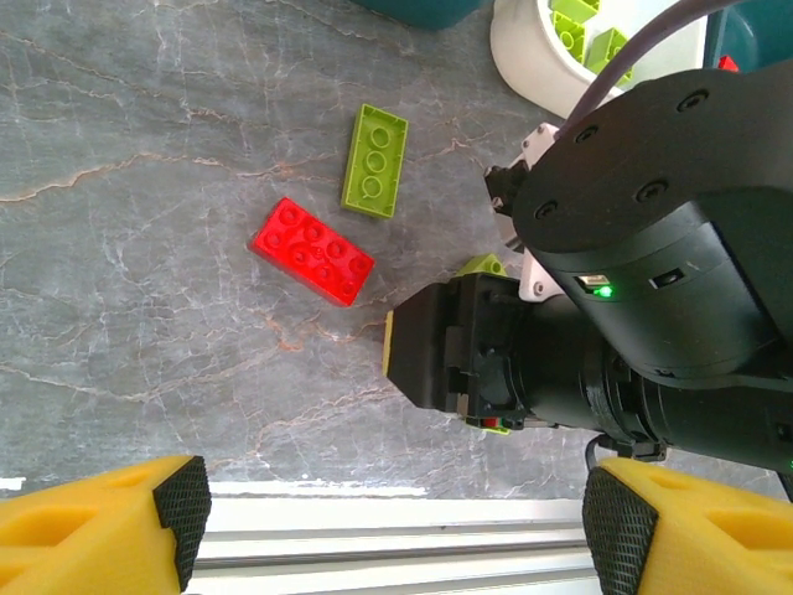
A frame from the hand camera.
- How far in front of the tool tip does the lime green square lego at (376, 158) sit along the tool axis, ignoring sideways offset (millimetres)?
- 239mm.
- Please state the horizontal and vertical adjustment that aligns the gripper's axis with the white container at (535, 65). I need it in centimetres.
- 9.0cm right; 7.2cm up.
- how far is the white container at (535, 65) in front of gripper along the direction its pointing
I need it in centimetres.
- 28.6cm.
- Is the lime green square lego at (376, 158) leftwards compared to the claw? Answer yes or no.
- Yes.
